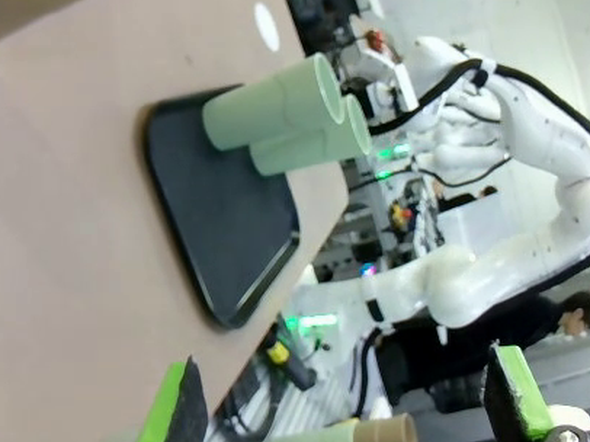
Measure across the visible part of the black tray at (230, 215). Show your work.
Actual size ≈ 26.0 cm
Opposite edges: (188, 97), (262, 296)
Apparent size = √((262 − 188)² + (296 − 97)²) = 212 px
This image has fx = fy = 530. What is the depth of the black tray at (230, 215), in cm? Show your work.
Distance = focal length × actual size / apparent size = 530 × 26.0 / 212 = 65.0 cm
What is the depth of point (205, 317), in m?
0.536
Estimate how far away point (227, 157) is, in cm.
68.0
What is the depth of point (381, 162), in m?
2.631
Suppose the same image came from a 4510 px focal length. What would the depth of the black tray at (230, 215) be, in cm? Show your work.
Distance = focal length × actual size / apparent size = 4510 × 26.0 / 212 = 553.1 cm
